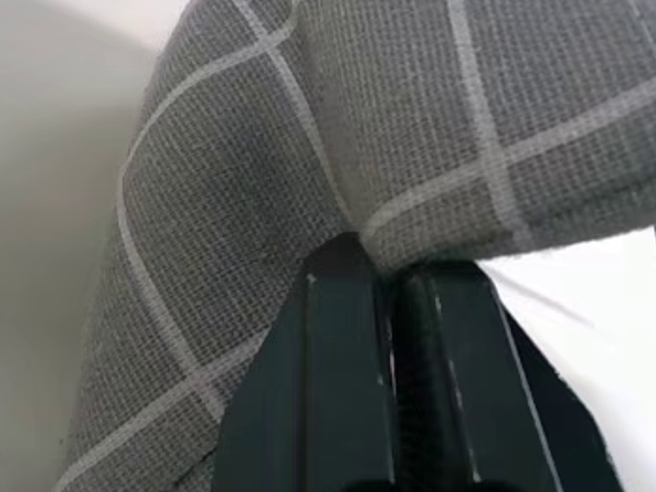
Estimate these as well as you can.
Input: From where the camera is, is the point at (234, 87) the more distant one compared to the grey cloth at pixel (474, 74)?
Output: yes
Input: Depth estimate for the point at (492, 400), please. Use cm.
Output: The camera sees the point at (492, 400) at a depth of 6.5 centimetres.
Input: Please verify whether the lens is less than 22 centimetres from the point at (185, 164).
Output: yes
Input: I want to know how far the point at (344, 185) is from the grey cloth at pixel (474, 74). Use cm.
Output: The estimated distance from the grey cloth at pixel (474, 74) to the point at (344, 185) is 2.2 centimetres.
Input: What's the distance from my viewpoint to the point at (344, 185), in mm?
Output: The point at (344, 185) lies at roughly 95 millimetres from the camera.
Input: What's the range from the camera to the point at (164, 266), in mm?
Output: Along the camera's viewing axis, the point at (164, 266) is 103 millimetres out.
